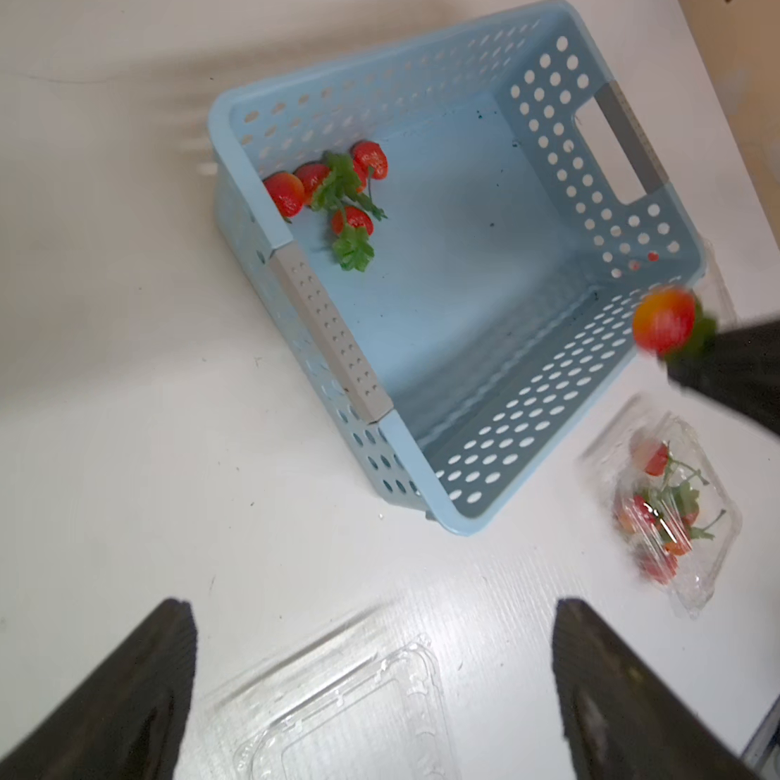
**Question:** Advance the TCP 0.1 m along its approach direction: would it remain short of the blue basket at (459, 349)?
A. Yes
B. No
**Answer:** A

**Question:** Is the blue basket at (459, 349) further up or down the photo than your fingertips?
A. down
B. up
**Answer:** B

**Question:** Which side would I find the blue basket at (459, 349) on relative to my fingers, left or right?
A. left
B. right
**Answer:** B

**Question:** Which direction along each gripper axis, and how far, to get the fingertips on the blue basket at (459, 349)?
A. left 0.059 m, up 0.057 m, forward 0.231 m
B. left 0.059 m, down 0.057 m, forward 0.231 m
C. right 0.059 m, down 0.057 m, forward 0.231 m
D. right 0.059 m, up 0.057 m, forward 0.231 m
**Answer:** C

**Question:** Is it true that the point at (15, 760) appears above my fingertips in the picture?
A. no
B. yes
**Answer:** A

